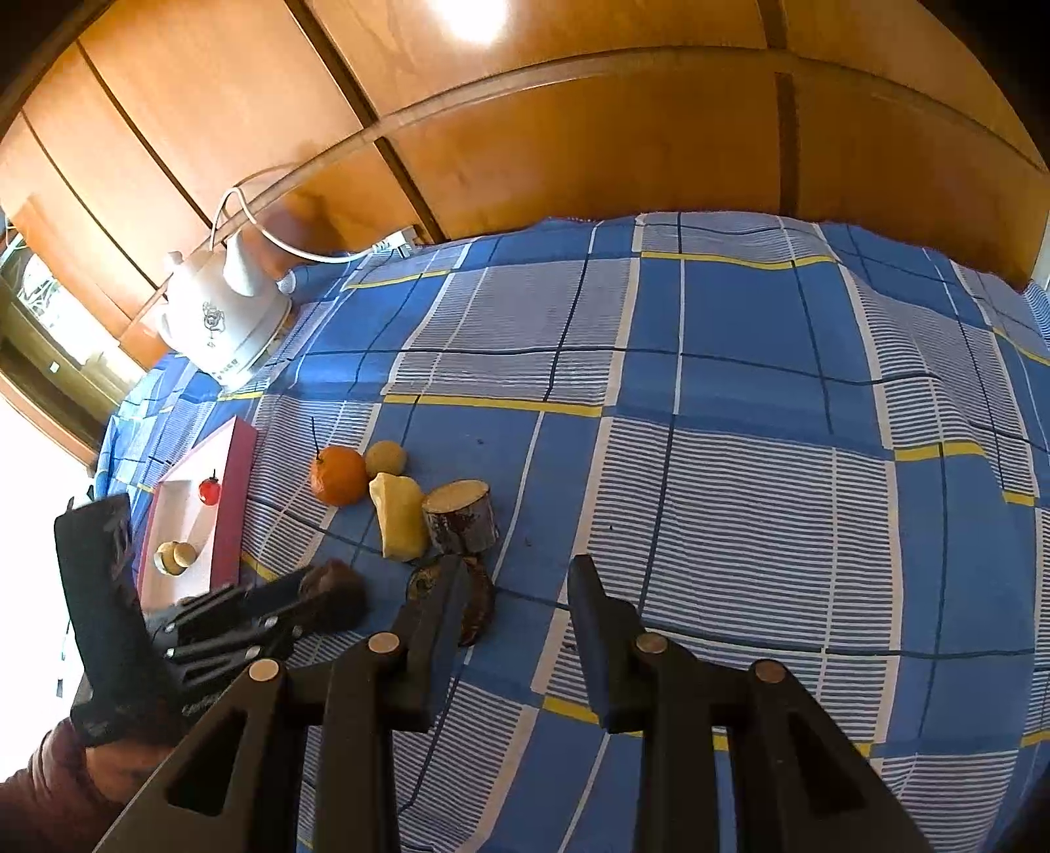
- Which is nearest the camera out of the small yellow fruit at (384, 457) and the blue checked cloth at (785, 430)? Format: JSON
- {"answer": "blue checked cloth"}
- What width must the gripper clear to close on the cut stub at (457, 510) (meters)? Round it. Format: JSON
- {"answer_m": 0.03}
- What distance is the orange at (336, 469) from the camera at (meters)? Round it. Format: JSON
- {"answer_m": 0.24}
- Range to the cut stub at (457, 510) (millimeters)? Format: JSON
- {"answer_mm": 187}
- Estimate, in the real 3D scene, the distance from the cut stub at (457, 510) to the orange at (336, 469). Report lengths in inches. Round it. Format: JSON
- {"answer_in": 4}
